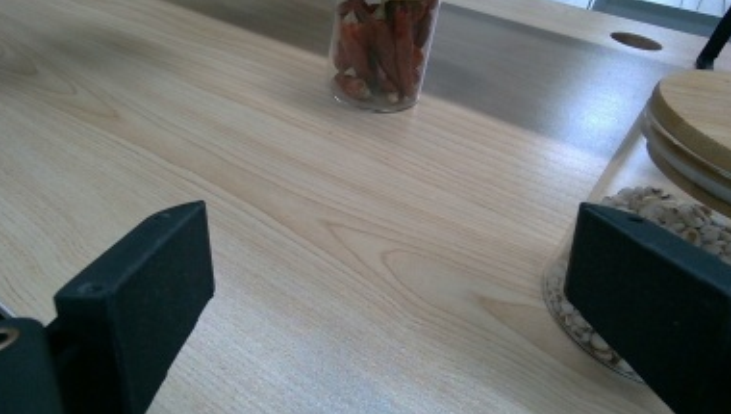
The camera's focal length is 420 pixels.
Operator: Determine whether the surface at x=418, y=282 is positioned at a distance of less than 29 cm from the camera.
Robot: yes
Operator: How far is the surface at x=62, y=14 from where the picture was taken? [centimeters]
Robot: 27.1 cm
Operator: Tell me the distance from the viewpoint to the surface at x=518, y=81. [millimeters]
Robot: 267 mm
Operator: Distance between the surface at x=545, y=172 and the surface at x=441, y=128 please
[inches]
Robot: 2.1 in
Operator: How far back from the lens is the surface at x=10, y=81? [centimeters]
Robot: 19.5 cm
